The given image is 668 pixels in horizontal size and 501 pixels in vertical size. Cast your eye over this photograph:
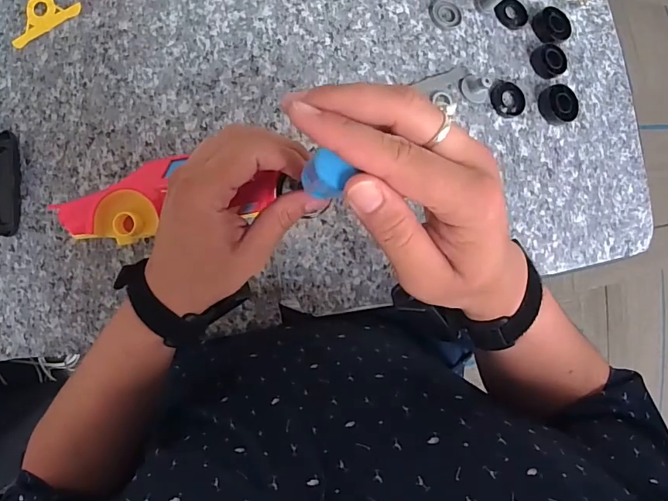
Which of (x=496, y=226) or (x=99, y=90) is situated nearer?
(x=496, y=226)

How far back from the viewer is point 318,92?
0.219 metres

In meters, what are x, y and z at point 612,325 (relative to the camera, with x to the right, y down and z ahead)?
(0.875, 0.232, 1.293)

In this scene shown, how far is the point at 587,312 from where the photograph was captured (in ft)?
4.188

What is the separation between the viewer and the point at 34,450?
12.49 inches

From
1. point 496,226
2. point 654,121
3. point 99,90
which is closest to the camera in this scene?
point 496,226

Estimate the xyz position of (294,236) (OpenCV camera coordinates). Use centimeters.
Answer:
(-3.9, -1.4, 46.9)

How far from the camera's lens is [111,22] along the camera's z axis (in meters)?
0.428

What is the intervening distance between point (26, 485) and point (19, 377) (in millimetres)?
868

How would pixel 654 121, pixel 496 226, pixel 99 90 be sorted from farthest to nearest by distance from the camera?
pixel 654 121 → pixel 99 90 → pixel 496 226

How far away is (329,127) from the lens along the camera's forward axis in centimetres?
20.7

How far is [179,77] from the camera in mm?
443

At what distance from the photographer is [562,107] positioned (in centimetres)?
49.0

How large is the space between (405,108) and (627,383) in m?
0.335

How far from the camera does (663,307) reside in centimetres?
131.8

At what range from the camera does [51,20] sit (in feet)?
1.345

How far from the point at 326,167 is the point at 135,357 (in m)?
0.207

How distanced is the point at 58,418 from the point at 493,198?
34.9 cm

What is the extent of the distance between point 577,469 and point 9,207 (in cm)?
54.3

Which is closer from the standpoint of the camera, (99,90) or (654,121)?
(99,90)

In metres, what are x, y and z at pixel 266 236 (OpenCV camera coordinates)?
(-0.044, -0.009, 0.308)

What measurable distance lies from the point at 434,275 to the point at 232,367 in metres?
0.227
